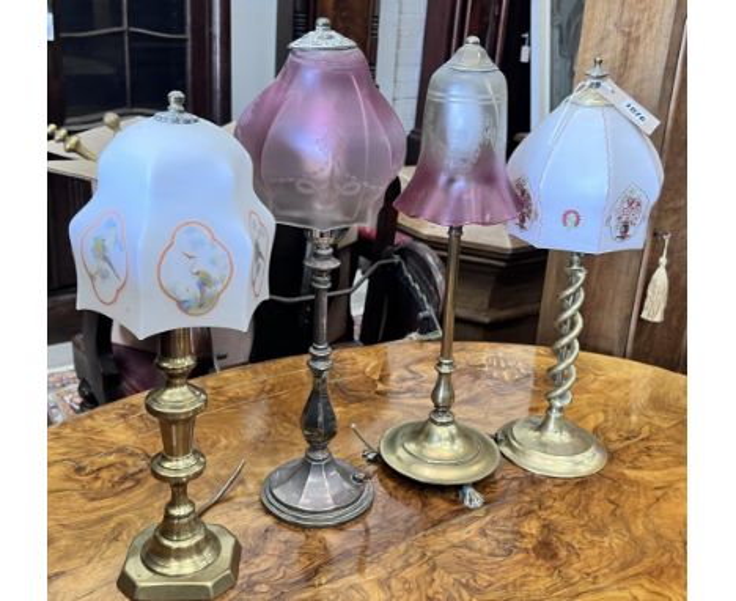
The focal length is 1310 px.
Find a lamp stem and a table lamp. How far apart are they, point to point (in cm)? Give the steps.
Lamp stem: at (320, 353), depth ≈ 127.5 cm
Table lamp: at (321, 194), depth ≈ 117.7 cm
Gap across the image ≈ 14.6 cm
Depth gap = 127.5 − 117.7 = 9.8 cm
Straight-line distance = √(gap across the image² + depth gap²) = √(14.6² + 9.8²) = 17.6 cm
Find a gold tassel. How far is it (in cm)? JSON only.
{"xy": [658, 288], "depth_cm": 164.7}
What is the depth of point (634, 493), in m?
1.385
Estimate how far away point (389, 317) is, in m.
2.082
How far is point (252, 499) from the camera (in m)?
1.334
